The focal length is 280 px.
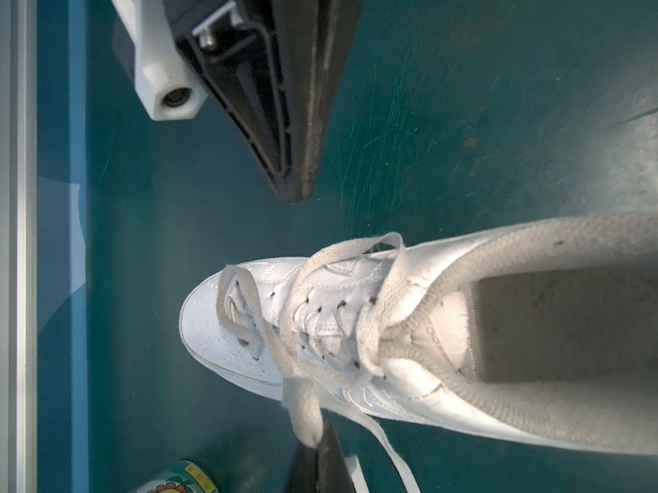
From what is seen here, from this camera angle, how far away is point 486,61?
19.5cm

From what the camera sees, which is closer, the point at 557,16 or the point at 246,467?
the point at 557,16

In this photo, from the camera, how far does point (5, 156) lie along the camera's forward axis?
0.266 meters

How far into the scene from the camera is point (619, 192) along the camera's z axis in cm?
16.1

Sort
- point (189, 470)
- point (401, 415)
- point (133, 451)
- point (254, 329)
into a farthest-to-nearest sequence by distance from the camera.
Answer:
point (133, 451) → point (189, 470) → point (254, 329) → point (401, 415)

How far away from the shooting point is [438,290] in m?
0.098

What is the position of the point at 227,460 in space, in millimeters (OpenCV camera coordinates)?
(-93, 182, 240)

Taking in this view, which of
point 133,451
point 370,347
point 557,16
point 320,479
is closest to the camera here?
point 320,479

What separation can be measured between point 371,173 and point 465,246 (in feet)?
0.406

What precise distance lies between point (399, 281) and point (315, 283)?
0.145 ft

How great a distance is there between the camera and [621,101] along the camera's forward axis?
6.54 inches

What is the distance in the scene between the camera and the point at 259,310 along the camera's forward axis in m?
0.148

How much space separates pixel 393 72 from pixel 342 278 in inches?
6.57

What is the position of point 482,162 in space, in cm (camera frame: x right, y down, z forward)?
(9.8, -4.9, 18.8)

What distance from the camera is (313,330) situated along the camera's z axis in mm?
116

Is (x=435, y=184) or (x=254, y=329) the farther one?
(x=435, y=184)

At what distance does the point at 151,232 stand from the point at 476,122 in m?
0.319

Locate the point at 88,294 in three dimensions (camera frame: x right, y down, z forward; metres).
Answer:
(-0.303, 0.056, 0.337)

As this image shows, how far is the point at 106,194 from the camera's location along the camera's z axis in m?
0.342

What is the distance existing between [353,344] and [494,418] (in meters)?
0.051

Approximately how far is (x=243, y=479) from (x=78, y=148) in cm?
40.9

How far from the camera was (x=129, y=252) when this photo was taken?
1.043ft

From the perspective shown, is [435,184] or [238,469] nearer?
[435,184]
